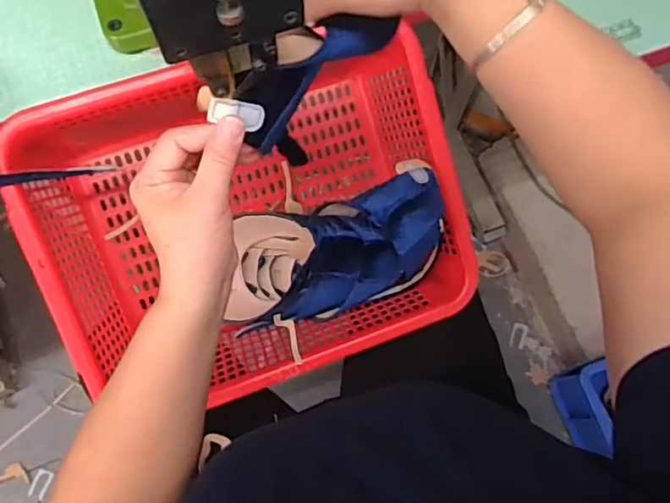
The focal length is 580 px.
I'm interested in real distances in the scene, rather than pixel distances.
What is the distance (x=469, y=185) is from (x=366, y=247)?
664 millimetres

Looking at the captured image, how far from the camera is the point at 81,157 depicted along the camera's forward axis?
0.635 m

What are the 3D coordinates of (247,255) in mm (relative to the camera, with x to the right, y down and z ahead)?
(-99, 4, 651)

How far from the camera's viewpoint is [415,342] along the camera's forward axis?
0.680 metres

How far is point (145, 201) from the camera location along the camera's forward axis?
0.361m

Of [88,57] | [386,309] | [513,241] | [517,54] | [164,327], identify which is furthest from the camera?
[513,241]

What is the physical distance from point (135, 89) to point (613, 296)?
44.4 cm

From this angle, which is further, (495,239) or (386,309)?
(495,239)

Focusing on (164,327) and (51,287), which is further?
(51,287)

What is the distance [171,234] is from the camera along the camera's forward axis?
0.359 m

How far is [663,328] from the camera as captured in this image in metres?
0.313

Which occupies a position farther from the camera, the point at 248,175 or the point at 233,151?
the point at 248,175

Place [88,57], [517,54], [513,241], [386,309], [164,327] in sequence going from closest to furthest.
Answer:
1. [517,54]
2. [164,327]
3. [88,57]
4. [386,309]
5. [513,241]

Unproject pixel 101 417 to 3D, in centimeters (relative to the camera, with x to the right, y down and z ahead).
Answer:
(-16.0, 11.3, 39.5)

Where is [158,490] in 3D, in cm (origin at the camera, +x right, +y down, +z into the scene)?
(-12.2, 16.5, 39.9)

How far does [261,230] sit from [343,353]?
0.165m

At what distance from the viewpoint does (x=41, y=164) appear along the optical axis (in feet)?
2.011

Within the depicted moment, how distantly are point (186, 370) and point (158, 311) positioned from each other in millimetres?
46

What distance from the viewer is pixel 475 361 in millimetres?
696

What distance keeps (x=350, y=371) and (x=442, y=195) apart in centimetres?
24.8

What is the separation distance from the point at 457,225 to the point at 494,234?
0.668m

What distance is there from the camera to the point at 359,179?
2.295ft

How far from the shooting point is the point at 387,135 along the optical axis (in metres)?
0.691
